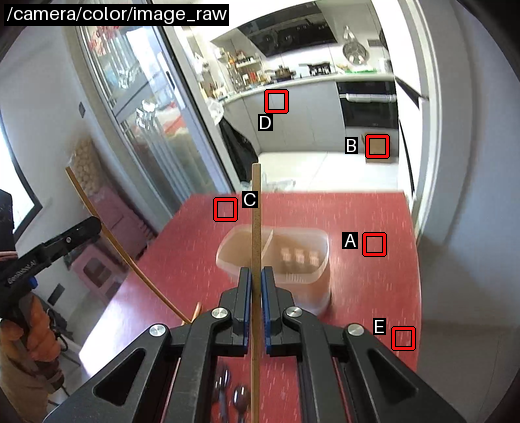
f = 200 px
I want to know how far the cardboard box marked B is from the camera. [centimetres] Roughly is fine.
142 cm
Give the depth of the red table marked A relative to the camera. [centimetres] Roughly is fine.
36 cm
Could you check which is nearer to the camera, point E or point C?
point E
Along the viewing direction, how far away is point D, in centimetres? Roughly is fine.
181 cm
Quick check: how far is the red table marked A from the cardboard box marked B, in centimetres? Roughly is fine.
144 cm
